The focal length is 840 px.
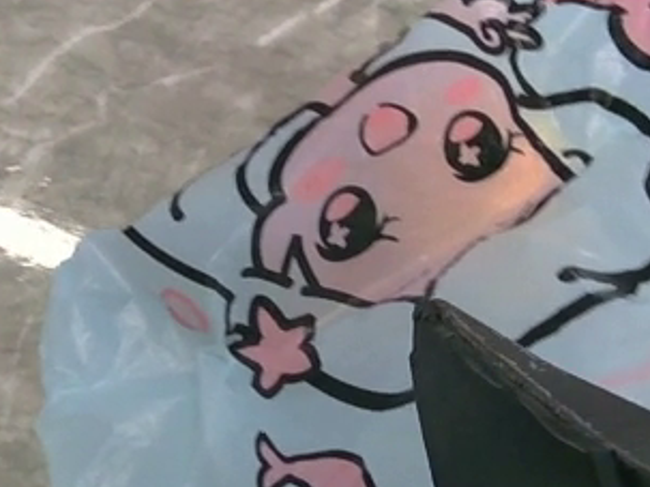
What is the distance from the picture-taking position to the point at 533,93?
0.292 meters

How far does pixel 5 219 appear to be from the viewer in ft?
0.984

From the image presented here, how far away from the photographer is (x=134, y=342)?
0.254 m

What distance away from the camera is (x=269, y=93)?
0.340 metres

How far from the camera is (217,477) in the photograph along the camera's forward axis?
232 millimetres

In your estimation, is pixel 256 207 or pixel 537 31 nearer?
pixel 256 207

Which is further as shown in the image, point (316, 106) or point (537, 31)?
point (537, 31)

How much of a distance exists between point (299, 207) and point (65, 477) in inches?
4.23

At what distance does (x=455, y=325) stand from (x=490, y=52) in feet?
0.574

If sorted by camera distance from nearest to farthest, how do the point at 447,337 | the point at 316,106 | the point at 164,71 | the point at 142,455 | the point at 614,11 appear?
the point at 447,337 < the point at 142,455 < the point at 316,106 < the point at 614,11 < the point at 164,71

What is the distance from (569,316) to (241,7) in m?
0.185

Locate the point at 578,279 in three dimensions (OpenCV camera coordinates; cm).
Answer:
(7.0, 1.0, 24.6)

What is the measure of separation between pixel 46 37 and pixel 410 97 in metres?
0.145

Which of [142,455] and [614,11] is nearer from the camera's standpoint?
[142,455]

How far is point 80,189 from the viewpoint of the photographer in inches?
12.22

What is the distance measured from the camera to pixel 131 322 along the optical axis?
0.255 metres

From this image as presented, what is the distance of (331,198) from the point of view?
0.261m

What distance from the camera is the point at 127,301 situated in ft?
0.839

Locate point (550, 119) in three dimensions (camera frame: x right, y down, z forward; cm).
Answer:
(7.4, -4.2, 29.2)

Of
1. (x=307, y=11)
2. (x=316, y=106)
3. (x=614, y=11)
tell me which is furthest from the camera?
(x=307, y=11)

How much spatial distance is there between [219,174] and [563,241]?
0.103 meters

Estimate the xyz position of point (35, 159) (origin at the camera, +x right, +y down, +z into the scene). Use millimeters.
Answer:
(-110, -32, 306)

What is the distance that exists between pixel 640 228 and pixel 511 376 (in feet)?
0.534
